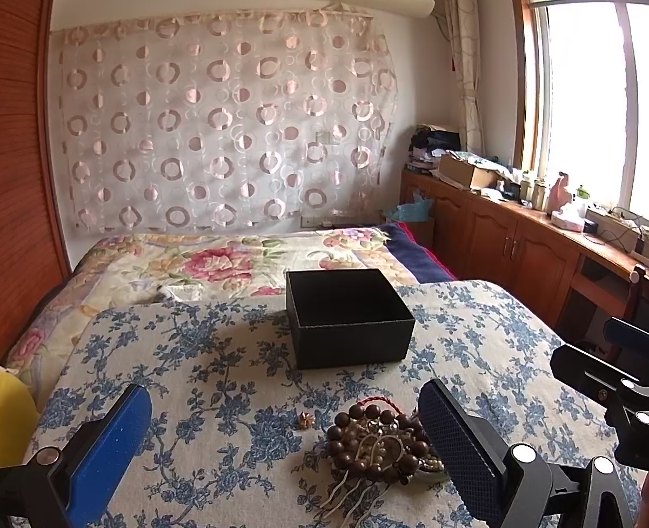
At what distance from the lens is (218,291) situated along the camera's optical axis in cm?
104.0

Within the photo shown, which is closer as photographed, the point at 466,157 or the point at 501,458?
the point at 501,458

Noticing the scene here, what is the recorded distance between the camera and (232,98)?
1.851 metres

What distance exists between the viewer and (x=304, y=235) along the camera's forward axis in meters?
1.526

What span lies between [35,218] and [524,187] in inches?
92.77

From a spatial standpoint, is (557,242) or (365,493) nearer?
(365,493)

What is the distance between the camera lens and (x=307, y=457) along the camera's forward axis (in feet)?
0.798

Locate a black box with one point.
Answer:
(348,318)

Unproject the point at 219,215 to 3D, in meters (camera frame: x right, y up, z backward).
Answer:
(-0.691, 0.330, -2.126)

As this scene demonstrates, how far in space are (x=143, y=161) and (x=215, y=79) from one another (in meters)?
0.693

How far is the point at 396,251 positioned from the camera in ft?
4.751

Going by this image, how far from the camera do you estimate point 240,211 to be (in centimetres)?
216.3

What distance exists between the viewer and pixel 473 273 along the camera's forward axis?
5.723 ft

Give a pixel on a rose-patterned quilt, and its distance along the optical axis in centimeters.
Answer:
(232,262), 127.2 centimeters

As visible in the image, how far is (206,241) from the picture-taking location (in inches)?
55.73

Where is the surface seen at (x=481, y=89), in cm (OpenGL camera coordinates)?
(112.4, 122.7, -191.7)

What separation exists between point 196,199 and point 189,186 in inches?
4.00

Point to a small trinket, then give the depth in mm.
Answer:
(303, 420), 277 mm

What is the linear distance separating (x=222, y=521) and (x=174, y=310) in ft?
1.022

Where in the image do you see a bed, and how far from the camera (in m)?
[200, 464], 0.222 m
